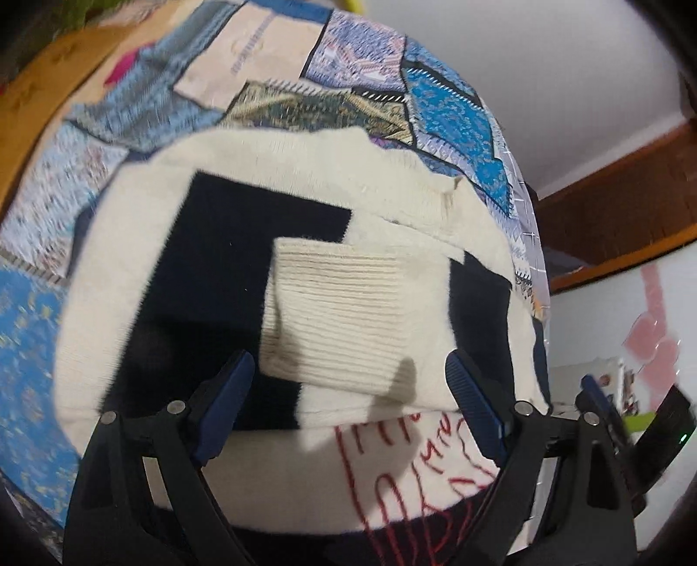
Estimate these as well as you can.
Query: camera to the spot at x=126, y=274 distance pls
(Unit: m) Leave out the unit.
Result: 0.107
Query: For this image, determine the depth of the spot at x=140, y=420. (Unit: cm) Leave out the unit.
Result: 5.8
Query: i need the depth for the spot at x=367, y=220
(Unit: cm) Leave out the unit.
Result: 17.5
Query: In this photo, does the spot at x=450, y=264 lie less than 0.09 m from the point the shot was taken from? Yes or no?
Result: No.
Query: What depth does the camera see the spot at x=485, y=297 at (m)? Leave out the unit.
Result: 0.201
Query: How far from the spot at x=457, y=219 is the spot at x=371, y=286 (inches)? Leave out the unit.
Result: 4.8
